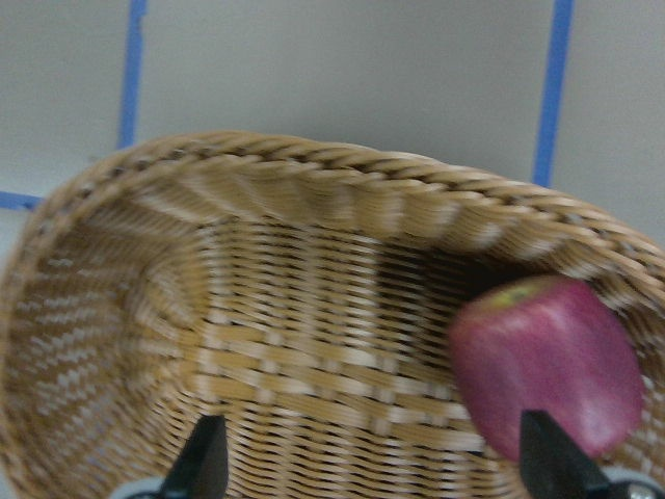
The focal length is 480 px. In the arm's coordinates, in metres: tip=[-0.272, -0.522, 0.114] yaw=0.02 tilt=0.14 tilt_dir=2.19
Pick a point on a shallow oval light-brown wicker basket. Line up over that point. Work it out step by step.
Shallow oval light-brown wicker basket: pixel (273, 283)
Spot straight below the gripper: (372, 358)
Error right in the image ≈ -0.051 m
Error up in the image ≈ 0.041 m
Image right, in the arm's axes = (cos(yaw), sin(yaw)) = (cos(0.02), sin(0.02)) = (1.000, 0.020)
Image up, in the arm's axes = (-sin(yaw), cos(yaw)) = (-0.020, 1.000)
Move = error right × image right + error up × image up = -0.051 × (1.000, 0.020) + 0.041 × (-0.020, 1.000) = (-0.052, 0.040) m
Goal = tip + move = (-0.272, -0.522) + (-0.052, 0.040) = (-0.324, -0.482) m
Length of the move = √((-0.052)² + 0.040²) = 0.066 m
Lined up before the move (within 0.02 m)? 0.066 ≥ 0.02, so no
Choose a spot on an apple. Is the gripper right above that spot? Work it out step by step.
Apple: pixel (536, 343)
Spot straight below the gripper: (372, 358)
Error right in the image ≈ 0.065 m
Error up in the image ≈ 0.019 m
Image right, in the arm's axes = (cos(yaw), sin(yaw)) = (cos(0.02), sin(0.02)) = (1.000, 0.020)
Image up, in the arm's axes = (-sin(yaw), cos(yaw)) = (-0.020, 1.000)
Move = error right × image right + error up × image up = 0.065 × (1.000, 0.020) + 0.019 × (-0.020, 1.000) = (0.065, 0.020) m
Goal = tip + move = (-0.272, -0.522) + (0.065, 0.020) = (-0.207, -0.502) m
Length of the move = √(0.065² + 0.020²) = 0.068 m
Lined up (within 0.02 m)? 0.068 ≥ 0.02, so no
